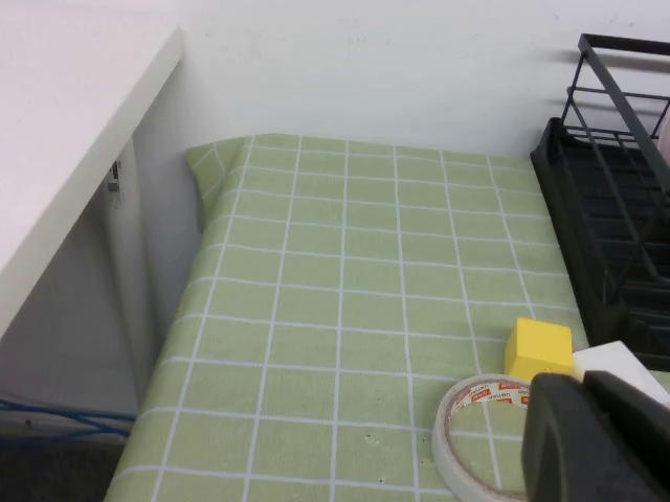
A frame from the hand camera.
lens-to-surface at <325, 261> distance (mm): 570
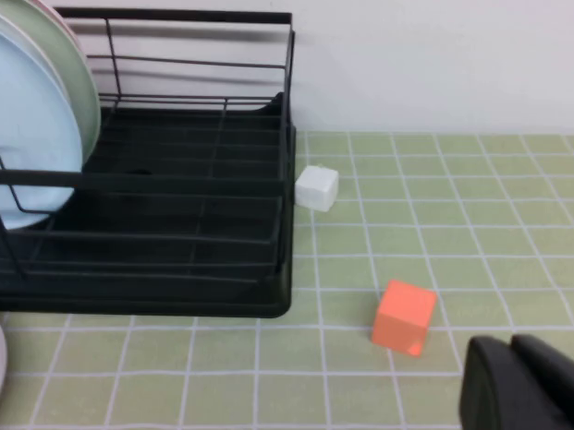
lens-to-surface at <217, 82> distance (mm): 657
